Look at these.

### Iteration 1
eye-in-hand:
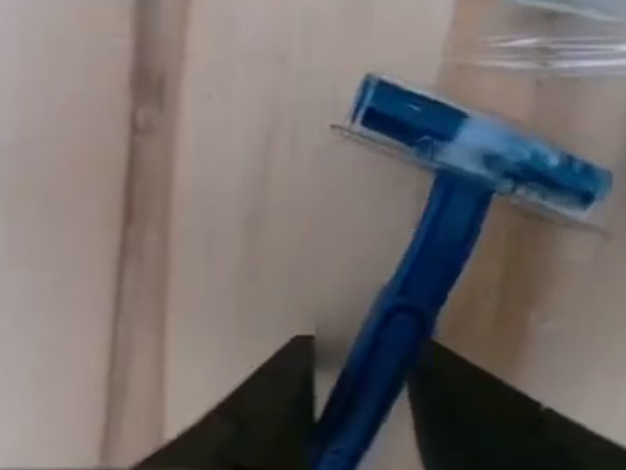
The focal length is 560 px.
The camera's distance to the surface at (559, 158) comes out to 82 mm.
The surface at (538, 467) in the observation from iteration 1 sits 58 mm from the camera.

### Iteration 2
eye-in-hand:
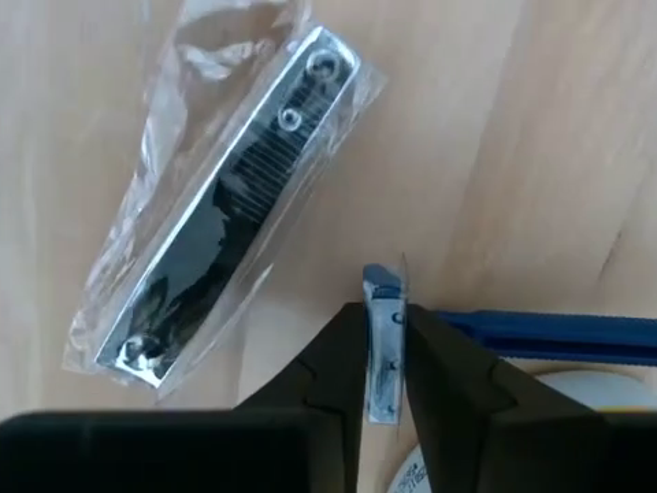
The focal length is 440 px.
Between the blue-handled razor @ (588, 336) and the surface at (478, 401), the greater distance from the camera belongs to the blue-handled razor @ (588, 336).
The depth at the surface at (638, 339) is 104 mm.
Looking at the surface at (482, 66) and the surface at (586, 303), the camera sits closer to the surface at (482, 66).
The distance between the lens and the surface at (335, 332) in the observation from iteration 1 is 98 mm.

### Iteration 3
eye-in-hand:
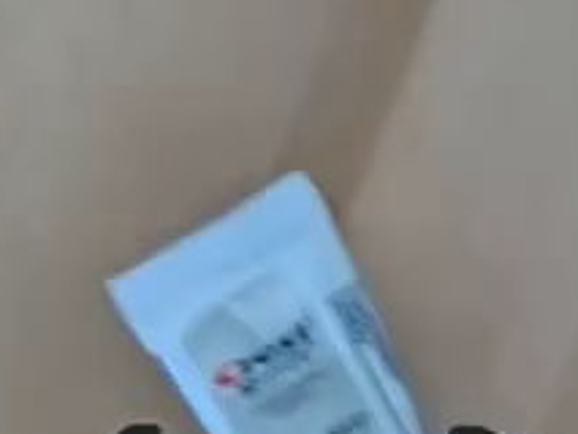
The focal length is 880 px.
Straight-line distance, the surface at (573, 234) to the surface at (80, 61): 86 mm.
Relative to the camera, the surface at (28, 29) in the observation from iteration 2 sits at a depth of 79 mm.
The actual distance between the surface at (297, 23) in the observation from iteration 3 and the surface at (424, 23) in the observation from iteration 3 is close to 21 mm.
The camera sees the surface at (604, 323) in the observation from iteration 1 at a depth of 90 mm.
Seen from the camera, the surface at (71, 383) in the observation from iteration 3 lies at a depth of 140 mm.
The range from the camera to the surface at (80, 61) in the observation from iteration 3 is 139 mm.
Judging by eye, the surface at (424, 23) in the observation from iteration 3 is 147 mm from the camera.
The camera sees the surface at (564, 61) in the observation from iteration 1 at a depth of 83 mm.
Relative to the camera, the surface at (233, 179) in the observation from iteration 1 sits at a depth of 93 mm.
